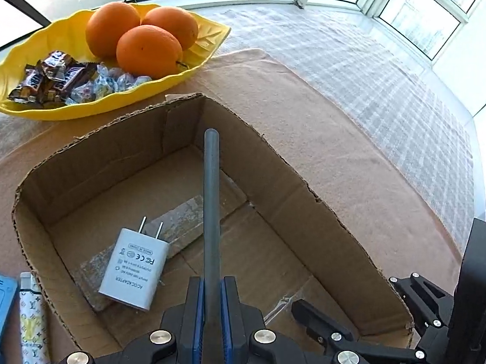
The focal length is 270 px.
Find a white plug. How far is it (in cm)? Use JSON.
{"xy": [138, 256], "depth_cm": 16.4}
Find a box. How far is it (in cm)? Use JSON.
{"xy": [286, 247], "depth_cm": 22.2}
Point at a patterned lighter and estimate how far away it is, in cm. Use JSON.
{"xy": [33, 325], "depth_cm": 14.7}
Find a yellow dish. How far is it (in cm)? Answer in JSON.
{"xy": [65, 36], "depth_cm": 25.7}
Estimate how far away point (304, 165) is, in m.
0.274
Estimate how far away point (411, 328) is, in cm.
14.8
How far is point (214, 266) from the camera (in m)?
0.124
